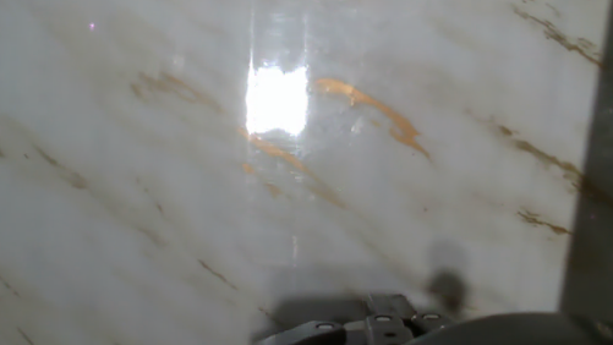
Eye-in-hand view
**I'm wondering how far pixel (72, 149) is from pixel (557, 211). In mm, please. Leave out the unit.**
388

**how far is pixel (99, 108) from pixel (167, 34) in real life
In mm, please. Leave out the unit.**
79

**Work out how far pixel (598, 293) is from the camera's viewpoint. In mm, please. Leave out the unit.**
447

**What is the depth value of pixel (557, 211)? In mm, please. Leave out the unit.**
446

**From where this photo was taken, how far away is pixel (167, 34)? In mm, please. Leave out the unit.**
441

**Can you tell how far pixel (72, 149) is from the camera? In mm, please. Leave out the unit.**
437

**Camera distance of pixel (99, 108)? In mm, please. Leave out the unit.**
438

